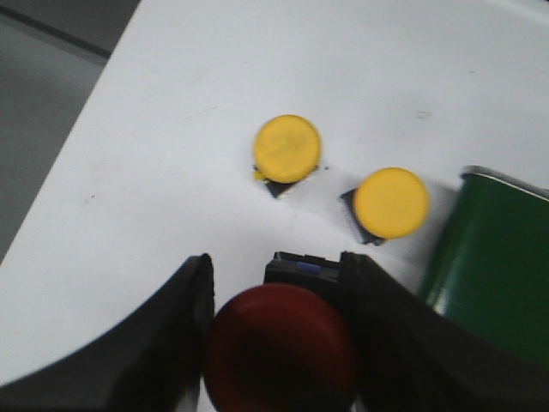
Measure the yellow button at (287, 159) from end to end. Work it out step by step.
True span ≈ 3.8 cm
Opposite edges: (287, 115), (287, 183)
Span in the image = 183 - 115 = 68 px
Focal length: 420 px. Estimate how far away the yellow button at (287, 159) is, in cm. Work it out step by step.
Distance from the camera = focal length · true span / span in the image = 420 · 3.8 / 68 = 23.5 cm
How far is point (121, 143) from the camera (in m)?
0.310
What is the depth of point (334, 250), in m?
0.294
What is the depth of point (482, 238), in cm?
22.4
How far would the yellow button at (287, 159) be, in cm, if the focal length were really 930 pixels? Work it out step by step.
Distance from the camera = focal length · true span / span in the image = 930 · 3.8 / 68 = 52.0 cm
